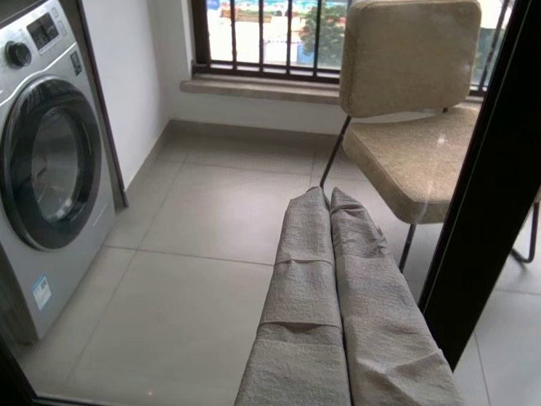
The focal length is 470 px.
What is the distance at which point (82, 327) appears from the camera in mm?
1379

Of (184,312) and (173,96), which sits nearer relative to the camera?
(184,312)

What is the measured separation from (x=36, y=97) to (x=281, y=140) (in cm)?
115.3

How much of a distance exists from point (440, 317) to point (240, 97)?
1573 mm

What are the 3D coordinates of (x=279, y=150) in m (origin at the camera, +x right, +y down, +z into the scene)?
(0.044, -0.216, 2.072)

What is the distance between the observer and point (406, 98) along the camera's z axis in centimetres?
160.6

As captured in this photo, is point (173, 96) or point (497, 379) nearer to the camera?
point (497, 379)

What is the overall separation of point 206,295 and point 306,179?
68.2 centimetres

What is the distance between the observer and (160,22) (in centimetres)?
190.8

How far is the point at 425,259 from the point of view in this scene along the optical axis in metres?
1.561

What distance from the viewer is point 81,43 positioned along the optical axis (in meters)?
1.405

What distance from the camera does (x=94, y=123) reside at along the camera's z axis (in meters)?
1.430

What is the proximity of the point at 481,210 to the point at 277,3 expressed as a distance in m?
1.604

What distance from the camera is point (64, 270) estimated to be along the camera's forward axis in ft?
4.479

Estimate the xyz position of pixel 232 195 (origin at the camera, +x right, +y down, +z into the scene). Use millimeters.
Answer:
(-140, -23, 1850)

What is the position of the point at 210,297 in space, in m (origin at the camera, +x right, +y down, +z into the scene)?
(-0.181, 0.300, 1.469)

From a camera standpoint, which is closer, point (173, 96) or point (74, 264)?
point (74, 264)

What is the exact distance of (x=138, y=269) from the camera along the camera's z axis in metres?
1.555

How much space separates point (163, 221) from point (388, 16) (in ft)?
3.325

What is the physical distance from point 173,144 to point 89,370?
3.588 feet

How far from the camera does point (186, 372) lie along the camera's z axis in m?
1.268
